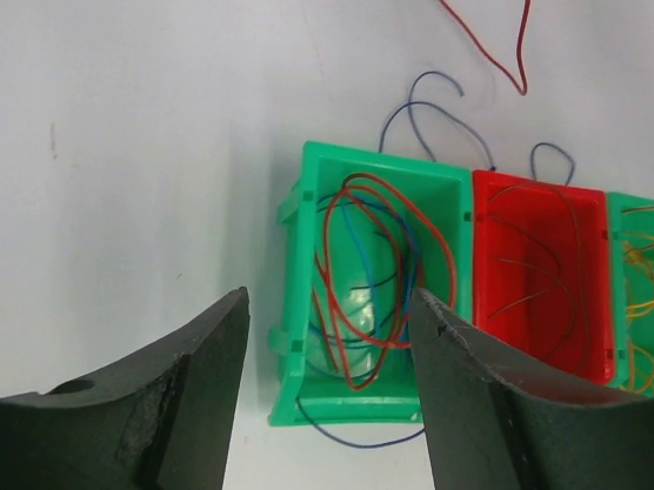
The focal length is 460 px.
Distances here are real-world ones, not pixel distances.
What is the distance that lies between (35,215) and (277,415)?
8.07 inches

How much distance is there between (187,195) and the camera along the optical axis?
33.3 cm

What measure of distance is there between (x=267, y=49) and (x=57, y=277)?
9.02 inches

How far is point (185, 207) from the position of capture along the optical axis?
331 millimetres

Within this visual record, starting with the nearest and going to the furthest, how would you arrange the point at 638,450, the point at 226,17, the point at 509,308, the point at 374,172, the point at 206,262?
the point at 638,450 < the point at 374,172 < the point at 206,262 < the point at 226,17 < the point at 509,308

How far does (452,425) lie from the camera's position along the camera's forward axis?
0.322 feet

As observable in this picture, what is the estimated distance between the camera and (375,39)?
397 mm

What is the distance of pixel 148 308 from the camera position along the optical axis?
0.316 meters

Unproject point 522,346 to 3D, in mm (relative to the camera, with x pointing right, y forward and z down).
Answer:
(169, 394, 87)

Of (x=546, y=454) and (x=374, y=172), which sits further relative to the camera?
(x=374, y=172)

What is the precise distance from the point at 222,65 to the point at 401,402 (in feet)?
0.923

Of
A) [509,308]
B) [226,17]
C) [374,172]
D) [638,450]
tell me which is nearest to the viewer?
[638,450]

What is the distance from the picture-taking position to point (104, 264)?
31.1cm

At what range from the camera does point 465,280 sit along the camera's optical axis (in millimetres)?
305

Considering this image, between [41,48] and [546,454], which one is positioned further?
[41,48]

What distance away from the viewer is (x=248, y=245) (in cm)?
34.2

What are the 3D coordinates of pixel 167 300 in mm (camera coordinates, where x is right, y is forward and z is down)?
(-111, 320, 38)

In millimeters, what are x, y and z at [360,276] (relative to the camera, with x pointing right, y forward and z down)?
(26, 362, 25)

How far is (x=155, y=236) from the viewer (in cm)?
32.3

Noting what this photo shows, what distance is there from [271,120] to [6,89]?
17.9cm

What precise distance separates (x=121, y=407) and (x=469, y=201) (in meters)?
0.285

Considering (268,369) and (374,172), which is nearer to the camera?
(374,172)

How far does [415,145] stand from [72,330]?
297 mm
